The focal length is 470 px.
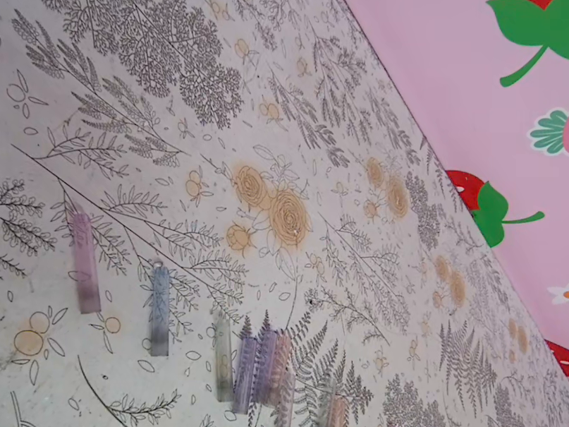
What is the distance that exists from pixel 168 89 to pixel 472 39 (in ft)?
1.149

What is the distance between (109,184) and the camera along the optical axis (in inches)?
10.24

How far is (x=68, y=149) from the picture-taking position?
0.812 ft

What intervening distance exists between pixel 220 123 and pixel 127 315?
142 millimetres

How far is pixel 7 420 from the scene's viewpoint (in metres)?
0.195

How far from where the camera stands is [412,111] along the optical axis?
0.594 m

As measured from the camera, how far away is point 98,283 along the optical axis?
0.793ft

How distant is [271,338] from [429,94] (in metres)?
0.371

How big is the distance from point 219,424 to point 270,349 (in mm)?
62

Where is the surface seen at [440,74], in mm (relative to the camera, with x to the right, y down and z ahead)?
(172, -139, 552)

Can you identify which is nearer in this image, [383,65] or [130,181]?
[130,181]

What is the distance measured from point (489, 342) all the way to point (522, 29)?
337 mm

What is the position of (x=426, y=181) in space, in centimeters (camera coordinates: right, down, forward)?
(16.2, -3.0, 55.4)

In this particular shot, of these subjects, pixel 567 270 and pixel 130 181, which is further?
pixel 567 270

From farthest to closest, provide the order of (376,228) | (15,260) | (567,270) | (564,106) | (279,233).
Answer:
1. (567,270)
2. (564,106)
3. (376,228)
4. (279,233)
5. (15,260)

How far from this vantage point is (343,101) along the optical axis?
45.5cm

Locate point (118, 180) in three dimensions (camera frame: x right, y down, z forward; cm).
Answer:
(-9.3, -1.5, 26.5)

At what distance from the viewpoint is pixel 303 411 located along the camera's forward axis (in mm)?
328

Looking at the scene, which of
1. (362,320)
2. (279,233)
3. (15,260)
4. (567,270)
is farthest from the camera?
(567,270)

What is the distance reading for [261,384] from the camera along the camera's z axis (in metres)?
0.305

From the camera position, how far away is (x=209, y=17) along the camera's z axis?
34.7cm

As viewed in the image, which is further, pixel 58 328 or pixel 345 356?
pixel 345 356

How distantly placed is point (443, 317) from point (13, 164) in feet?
1.442
